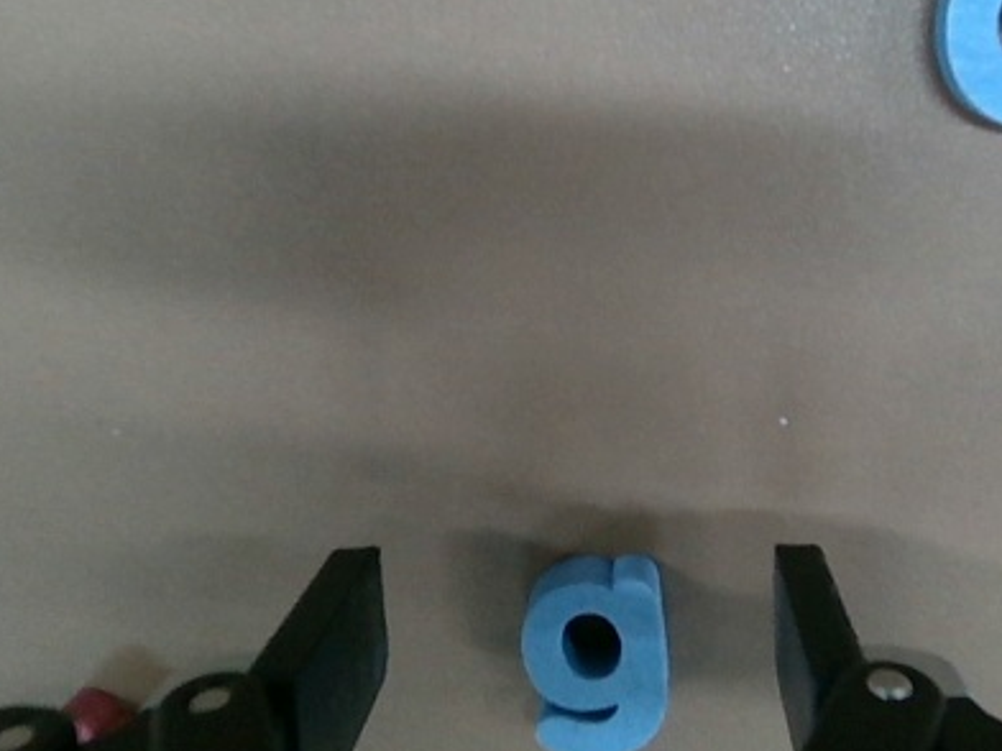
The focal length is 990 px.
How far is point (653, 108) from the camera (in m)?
0.154
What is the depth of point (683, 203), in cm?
15.6
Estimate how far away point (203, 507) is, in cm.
16.8
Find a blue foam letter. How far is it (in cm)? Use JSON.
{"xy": [594, 627], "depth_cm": 16.8}
